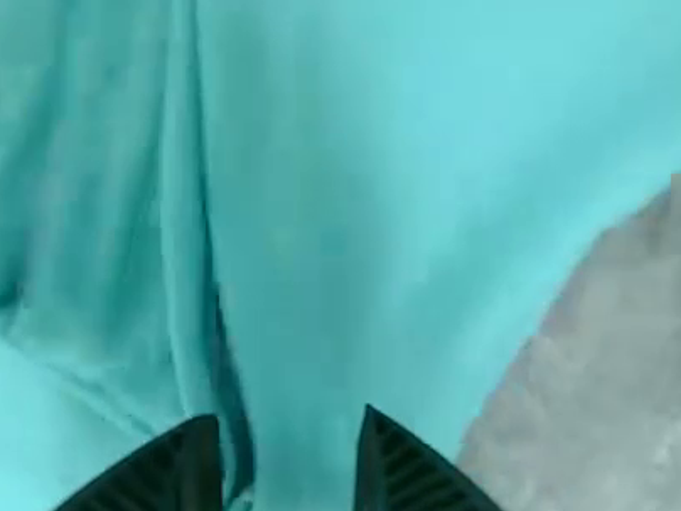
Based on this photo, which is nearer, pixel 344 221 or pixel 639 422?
pixel 344 221

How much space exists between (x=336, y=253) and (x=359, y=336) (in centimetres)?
1.5

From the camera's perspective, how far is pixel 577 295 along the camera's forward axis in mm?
148

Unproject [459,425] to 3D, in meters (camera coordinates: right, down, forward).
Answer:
(0.023, 0.033, 0.150)

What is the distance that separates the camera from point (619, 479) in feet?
0.521

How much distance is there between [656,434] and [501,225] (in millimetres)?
60

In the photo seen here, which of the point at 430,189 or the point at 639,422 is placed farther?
the point at 639,422

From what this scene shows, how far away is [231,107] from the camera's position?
123 mm

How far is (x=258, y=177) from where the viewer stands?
12.6cm

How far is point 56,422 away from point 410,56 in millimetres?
92

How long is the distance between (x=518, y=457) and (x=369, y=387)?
41mm

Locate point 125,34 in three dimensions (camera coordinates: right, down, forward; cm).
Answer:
(-3.4, -3.5, 12.0)

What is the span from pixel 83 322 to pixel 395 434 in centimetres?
5.8

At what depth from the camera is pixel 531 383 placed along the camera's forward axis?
15.2cm

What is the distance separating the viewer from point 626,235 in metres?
0.146

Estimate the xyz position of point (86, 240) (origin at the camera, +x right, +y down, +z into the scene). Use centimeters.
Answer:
(-4.3, -0.3, 12.7)

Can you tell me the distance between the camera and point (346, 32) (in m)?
0.122

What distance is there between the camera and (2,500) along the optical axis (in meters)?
0.145

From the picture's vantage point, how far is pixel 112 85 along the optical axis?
12.2 centimetres

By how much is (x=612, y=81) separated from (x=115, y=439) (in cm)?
10.6

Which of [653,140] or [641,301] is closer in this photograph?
[653,140]
